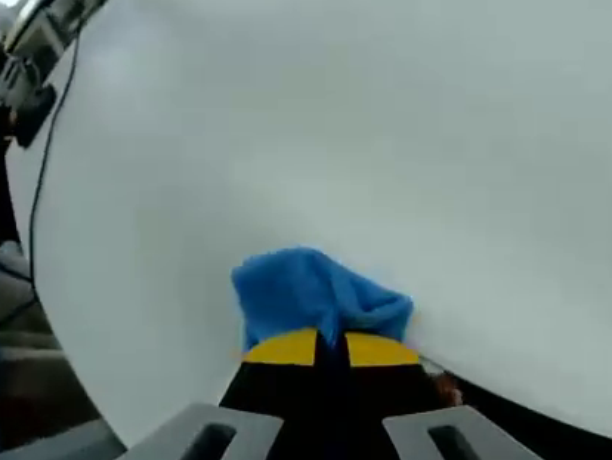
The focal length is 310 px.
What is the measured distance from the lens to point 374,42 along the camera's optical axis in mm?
170

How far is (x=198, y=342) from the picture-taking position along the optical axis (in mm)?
161

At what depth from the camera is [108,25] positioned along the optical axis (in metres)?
0.316

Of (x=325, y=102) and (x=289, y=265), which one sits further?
(x=325, y=102)

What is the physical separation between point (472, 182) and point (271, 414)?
0.133m

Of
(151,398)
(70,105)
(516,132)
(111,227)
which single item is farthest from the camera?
(70,105)

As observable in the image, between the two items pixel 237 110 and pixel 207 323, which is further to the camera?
pixel 237 110

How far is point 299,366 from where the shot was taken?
0.088 meters

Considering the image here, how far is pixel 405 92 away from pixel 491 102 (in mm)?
51

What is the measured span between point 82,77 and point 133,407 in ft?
1.251

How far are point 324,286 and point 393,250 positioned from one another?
44mm

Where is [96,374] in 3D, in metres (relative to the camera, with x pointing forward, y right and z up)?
(0.180, -0.158, -0.117)

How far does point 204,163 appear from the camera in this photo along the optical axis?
0.185 m

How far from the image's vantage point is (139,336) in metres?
0.174

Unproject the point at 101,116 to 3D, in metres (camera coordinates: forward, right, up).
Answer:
(0.243, -0.203, 0.104)

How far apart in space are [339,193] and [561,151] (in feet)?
0.421

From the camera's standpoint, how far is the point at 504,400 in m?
0.107

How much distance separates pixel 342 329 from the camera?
11.0cm

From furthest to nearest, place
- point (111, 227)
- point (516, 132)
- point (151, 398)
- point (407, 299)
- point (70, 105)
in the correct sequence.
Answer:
point (70, 105) > point (111, 227) > point (151, 398) > point (516, 132) > point (407, 299)

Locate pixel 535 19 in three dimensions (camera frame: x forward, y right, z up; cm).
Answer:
(13.9, 16.7, 14.5)

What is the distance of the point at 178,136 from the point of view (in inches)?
7.80

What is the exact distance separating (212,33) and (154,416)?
0.970ft

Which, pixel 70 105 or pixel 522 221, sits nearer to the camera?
pixel 522 221
